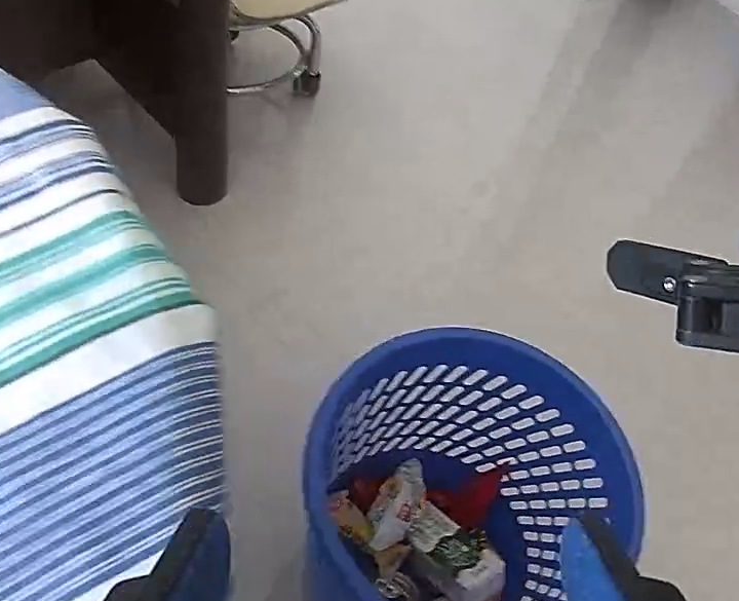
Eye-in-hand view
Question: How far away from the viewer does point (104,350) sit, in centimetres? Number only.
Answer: 17.9

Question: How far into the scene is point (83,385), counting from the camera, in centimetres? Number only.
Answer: 17.0

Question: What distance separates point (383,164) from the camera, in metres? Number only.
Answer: 1.010

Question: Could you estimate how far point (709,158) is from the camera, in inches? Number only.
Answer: 53.8

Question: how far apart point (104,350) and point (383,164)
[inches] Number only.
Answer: 34.3

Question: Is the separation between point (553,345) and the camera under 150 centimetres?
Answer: Yes.

